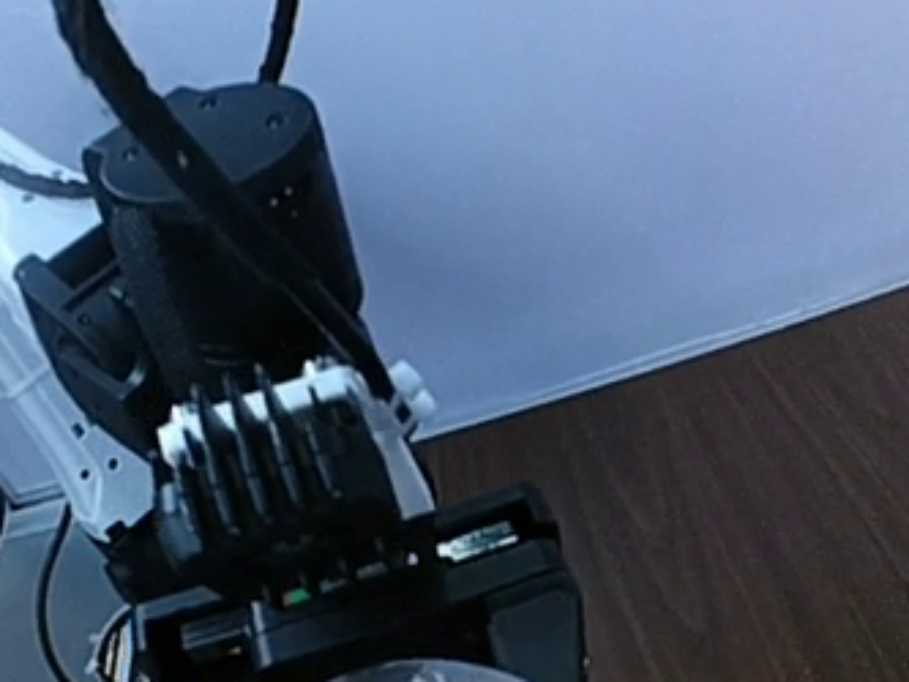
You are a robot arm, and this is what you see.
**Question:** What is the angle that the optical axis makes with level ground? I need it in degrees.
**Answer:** 36°

